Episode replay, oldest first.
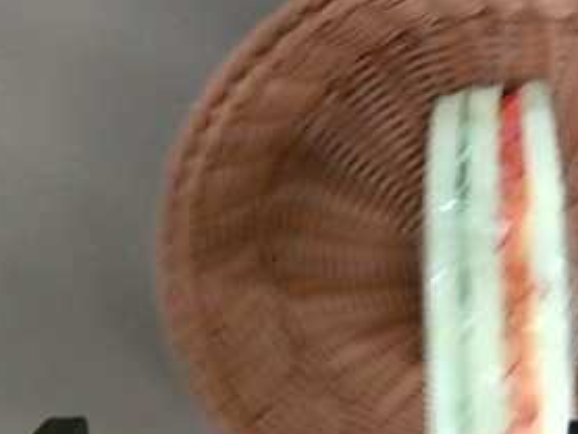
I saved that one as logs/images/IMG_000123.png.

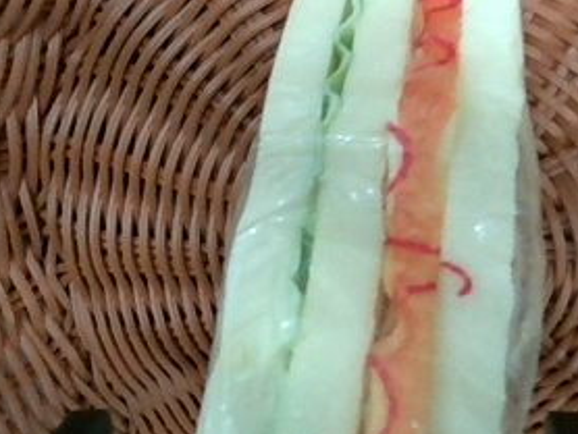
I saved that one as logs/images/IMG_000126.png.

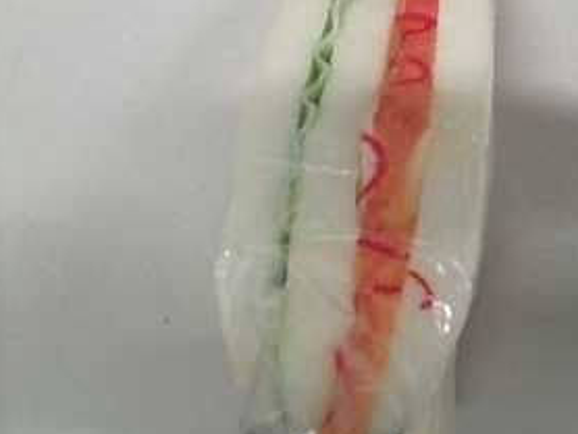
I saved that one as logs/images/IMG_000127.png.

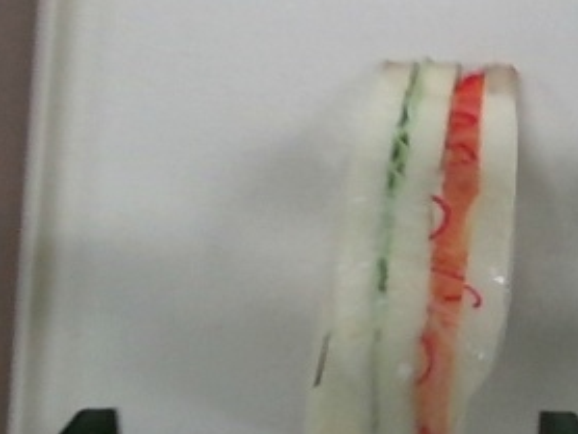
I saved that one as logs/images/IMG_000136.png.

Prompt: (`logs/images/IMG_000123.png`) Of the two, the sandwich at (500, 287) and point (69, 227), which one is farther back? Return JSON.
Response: {"result": "point (69, 227)"}

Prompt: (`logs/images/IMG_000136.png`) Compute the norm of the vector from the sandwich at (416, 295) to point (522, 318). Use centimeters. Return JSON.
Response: {"result_cm": 8.7}

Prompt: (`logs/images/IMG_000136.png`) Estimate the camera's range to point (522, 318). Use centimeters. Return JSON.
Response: {"result_cm": 28.9}

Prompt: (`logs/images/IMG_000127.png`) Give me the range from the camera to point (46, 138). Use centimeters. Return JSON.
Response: {"result_cm": 23.7}

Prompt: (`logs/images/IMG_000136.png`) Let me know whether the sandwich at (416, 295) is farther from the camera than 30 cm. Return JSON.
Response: {"result": false}

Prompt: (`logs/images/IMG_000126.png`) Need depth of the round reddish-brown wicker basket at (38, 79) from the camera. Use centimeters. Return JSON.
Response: {"result_cm": 22.1}

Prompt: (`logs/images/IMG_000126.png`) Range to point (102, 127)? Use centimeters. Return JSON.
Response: {"result_cm": 22.6}

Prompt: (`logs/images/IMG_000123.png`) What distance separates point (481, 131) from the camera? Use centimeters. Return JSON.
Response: {"result_cm": 30.9}

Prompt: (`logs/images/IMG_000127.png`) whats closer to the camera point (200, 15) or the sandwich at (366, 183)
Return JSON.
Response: {"result": "sandwich at (366, 183)"}

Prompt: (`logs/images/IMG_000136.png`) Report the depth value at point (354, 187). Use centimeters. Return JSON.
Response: {"result_cm": 24.2}

